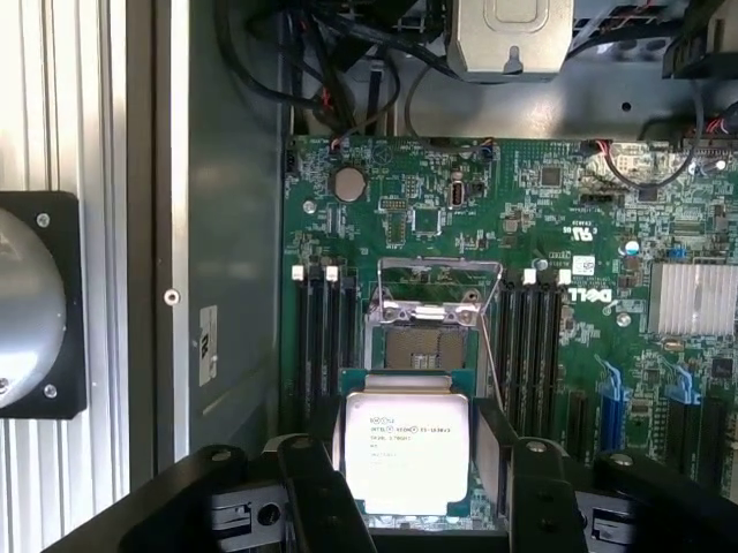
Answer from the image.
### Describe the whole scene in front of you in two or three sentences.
I'm looking down into an open computer case with a green circuit board, black slots, cables and a silver finned block. My black gripper is at the bottom of the view, with a square metal-topped processor between its jaws. Just beyond it is an open socket with its metal frame raised.

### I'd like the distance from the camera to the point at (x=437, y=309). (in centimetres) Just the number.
27.4

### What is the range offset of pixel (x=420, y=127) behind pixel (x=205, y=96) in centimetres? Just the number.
11.7

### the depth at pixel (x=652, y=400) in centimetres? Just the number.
27.7

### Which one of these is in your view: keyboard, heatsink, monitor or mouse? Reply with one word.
Heatsink

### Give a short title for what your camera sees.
Processor Near an Open Socket

